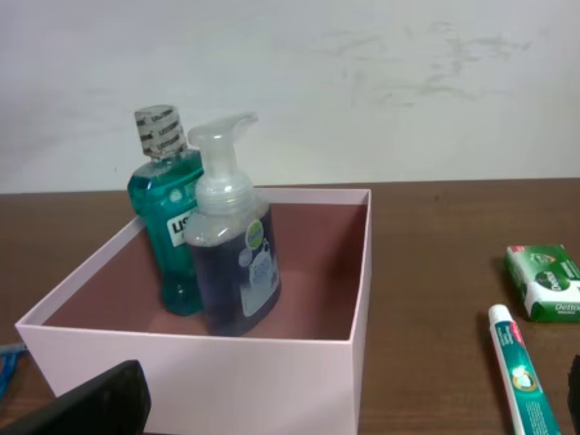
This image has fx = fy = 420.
For the green Listerine bottle, the stationary target, which direction must the green packet be moved horizontally in the image? left
With the green packet as the reference, is the green Listerine bottle down or up on screen? up
Is 9.3 cm forward too far, in the sense that the gripper's fingertips would go past the green Listerine bottle? Return a boolean. false
